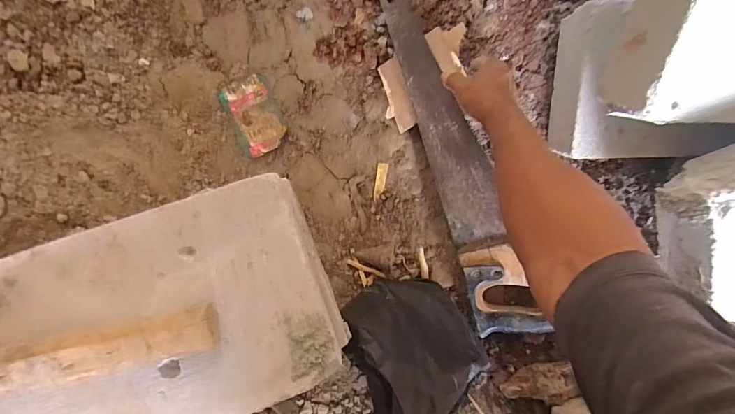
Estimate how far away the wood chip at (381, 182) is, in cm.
60.1
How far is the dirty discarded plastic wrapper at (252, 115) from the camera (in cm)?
58.9
